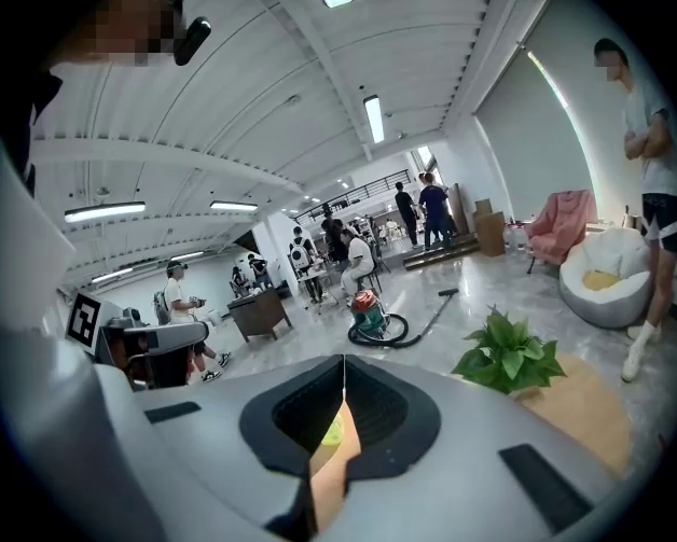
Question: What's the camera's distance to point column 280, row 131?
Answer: Point column 280, row 131 has a depth from the camera of 1.87m.

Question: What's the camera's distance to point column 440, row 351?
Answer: Point column 440, row 351 has a depth from the camera of 1.03m.

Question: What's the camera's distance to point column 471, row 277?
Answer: Point column 471, row 277 has a depth from the camera of 1.87m.

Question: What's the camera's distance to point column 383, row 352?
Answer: Point column 383, row 352 has a depth from the camera of 1.30m.

